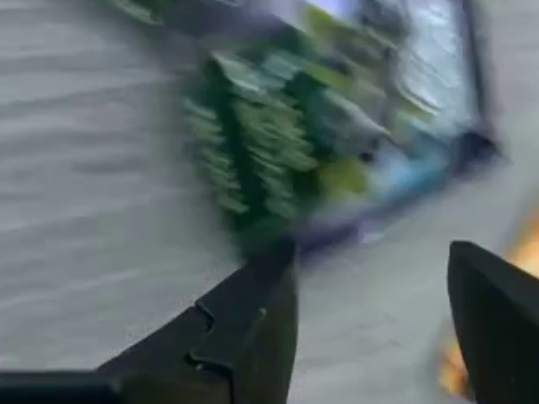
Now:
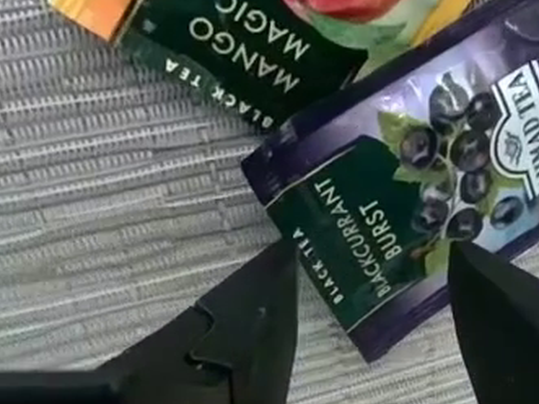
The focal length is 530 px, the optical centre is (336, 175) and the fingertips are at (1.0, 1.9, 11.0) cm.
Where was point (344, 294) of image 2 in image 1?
[251, 204]
